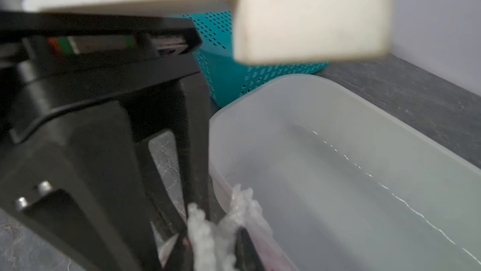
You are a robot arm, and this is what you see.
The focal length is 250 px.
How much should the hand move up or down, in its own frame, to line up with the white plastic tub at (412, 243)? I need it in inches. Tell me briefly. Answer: It's 4.1 inches down.
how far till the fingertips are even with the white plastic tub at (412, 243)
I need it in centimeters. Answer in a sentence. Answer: The forward offset of the white plastic tub at (412, 243) from the gripper's fingertips along the gripper's axis is 7.6 centimeters.
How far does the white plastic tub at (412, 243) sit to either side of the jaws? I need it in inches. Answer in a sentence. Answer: I need to move sideways to line up with the white plastic tub at (412, 243), and the move is 6.5 inches to the right.
